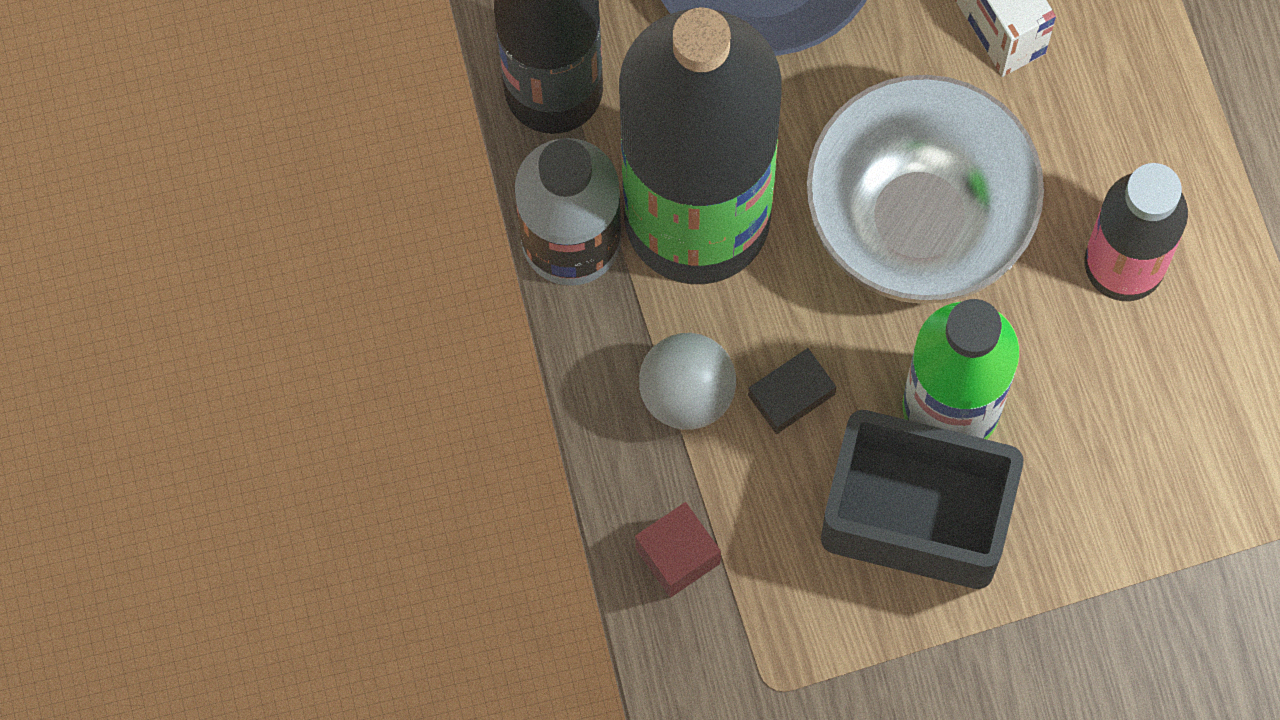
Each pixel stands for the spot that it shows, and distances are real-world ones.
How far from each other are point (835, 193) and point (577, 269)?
16.1cm

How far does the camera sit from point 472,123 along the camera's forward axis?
3.215 meters

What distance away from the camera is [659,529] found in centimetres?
219.6

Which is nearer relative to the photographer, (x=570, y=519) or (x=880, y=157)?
(x=880, y=157)

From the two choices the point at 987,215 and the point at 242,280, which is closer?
the point at 987,215

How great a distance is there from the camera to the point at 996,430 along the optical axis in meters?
2.245

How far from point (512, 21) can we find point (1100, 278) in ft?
1.258

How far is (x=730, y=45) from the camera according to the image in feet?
6.565

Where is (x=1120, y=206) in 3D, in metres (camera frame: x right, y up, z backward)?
(0.272, 0.087, -2.157)

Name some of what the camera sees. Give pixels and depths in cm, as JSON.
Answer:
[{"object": "bin", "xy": [921, 499], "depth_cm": 223.2}]

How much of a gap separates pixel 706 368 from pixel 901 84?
0.208 meters

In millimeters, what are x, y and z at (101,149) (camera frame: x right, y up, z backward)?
(-453, 177, -3211)

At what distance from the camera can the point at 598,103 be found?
2.296 metres

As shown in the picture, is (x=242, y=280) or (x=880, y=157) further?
(x=242, y=280)

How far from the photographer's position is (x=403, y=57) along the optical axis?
323.1 centimetres

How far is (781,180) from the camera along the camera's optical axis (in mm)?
2287

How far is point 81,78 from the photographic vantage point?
322.8 centimetres

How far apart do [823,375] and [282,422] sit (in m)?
0.998
